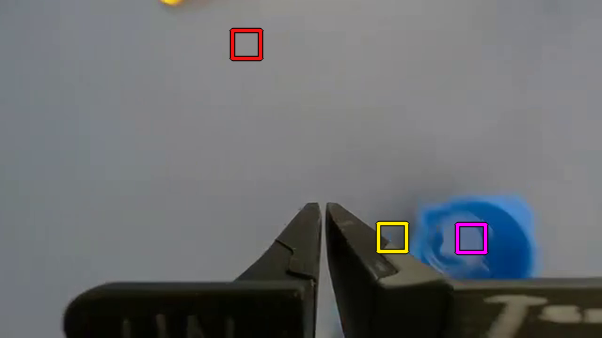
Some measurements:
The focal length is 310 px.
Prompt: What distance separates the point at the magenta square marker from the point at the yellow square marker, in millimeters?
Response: 49

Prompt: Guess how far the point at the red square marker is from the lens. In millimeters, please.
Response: 243

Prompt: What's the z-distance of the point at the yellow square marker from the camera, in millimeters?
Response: 214

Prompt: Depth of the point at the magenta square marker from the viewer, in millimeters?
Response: 187

